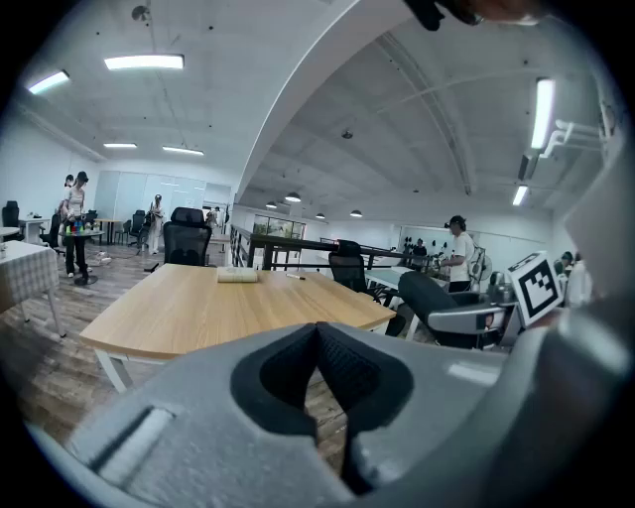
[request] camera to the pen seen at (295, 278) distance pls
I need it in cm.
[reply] Roughly 105.1 centimetres from the viewpoint.
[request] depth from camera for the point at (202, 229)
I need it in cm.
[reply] The point at (202, 229) sits about 136.8 centimetres away.
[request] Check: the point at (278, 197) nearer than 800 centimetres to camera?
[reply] Yes
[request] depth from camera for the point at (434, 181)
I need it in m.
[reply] I'd estimate 4.226 metres.
